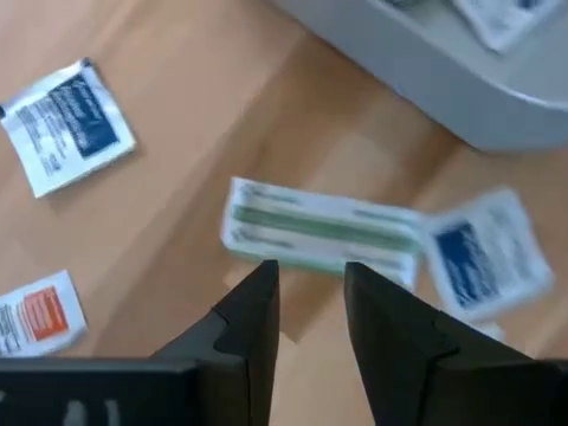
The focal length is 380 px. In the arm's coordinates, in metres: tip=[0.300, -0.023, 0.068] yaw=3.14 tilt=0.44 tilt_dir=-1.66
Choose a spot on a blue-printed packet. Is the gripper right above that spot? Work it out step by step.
Blue-printed packet: at (62, 120)
Spot straight below the gripper: (299, 271)
Error right in the picture ≈ -0.109 m
Error up in the picture ≈ 0.070 m
Picture right, in the arm's axes = (cos(yaw), sin(yaw)) = (cos(3.14), sin(3.14)) = (-1.000, 0.002)
Picture up, in the arm's axes = (-sin(yaw), cos(yaw)) = (-0.002, -1.000)
Move = error right · picture right + error up · picture up = -0.109 · (-1.000, 0.002) + 0.070 · (-0.002, -1.000) = (0.109, -0.070) m
New position = tip + move = (0.300, -0.023) + (0.109, -0.070) = (0.409, -0.093) m
Length of the move = √(0.109² + (-0.070)²) = 0.130 m
Lined up (within 0.02 m)? 0.130 ≥ 0.02, so no
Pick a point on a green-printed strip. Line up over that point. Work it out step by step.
Green-printed strip: at (320, 226)
Spot straight below the gripper: (299, 271)
Error right in the picture ≈ 0.009 m
Error up in the picture ≈ 0.020 m
Picture right, in the arm's axes = (cos(yaw), sin(yaw)) = (cos(3.14), sin(3.14)) = (-1.000, 0.002)
Picture up, in the arm's axes = (-sin(yaw), cos(yaw)) = (-0.002, -1.000)
Move = error right · picture right + error up · picture up = 0.009 · (-1.000, 0.002) + 0.020 · (-0.002, -1.000) = (-0.009, -0.020) m
New position = tip + move = (0.300, -0.023) + (-0.009, -0.020) = (0.291, -0.043) m
Length of the move = √((-0.009)² + (-0.020)²) = 0.022 m
Already lined up (within 0.02 m)? 0.022 ≥ 0.02, so no
